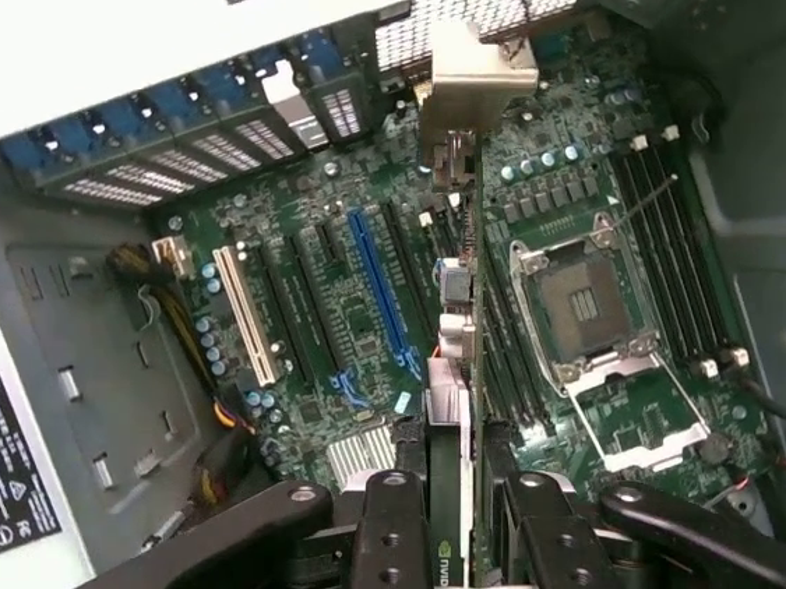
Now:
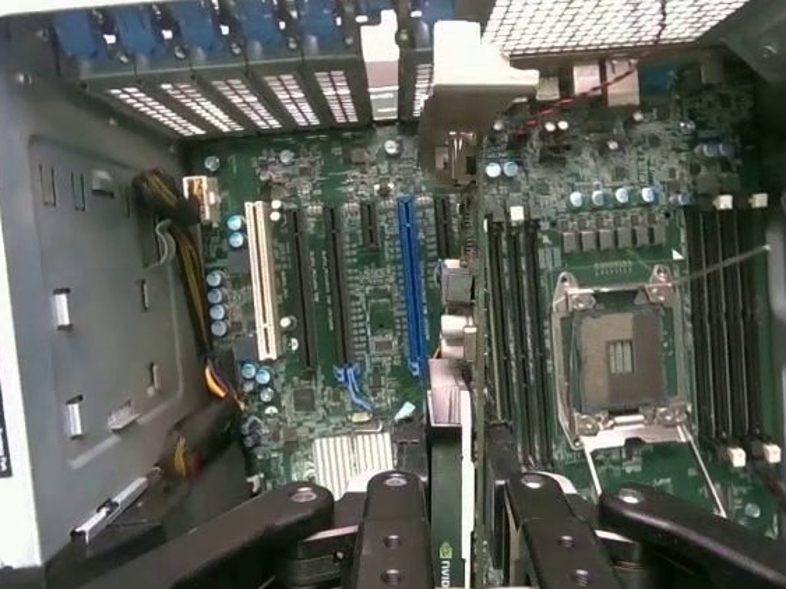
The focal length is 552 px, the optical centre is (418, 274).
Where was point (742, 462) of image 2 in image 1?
[714, 372]
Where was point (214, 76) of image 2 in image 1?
[149, 153]
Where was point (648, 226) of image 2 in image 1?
[579, 181]
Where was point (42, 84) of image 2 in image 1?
[5, 199]
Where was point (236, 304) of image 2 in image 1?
[229, 343]
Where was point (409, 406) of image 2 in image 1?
[405, 396]
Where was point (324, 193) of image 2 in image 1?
[281, 224]
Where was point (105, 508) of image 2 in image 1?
[149, 543]
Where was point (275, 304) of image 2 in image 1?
[263, 334]
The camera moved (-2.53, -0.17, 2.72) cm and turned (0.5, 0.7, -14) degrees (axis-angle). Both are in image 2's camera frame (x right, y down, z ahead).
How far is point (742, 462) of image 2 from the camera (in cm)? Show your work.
Same point in image 1: (714, 372)
Lens distortion: small
Without the rotation = (714, 372) rotated by (-0.5, -0.7, 14) degrees = (673, 444)
Shift in x = 673 − 742 = -69 px
Pixels from centre = 673 − 418 = 255 px
Depth = (focal length × move right − pixels from centre × move ahead) / shift = (552 × (-2.53) − 255 × 2.72) / (-69) = (-1396.56 − 693.6) / (-69) = -2090.16 / (-69) = 30.3 cm
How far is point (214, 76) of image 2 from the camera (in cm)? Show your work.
Same point in image 1: (149, 153)
Lens distortion: small
Without the rotation = (149, 153) rotated by (-0.5, -0.7, 14) degrees = (178, 95)
Shift in x = 178 − 214 = -36 px
Pixels from centre = 178 − 418 = -240 px
Depth = (focal length × move right − pixels from centre × move ahead) / shift = (552 × (-2.53) − (-240) × 2.72) / (-36) = (-1396.56 − (-652.8)) / (-36) = -743.76 / (-36) = 20.7 cm
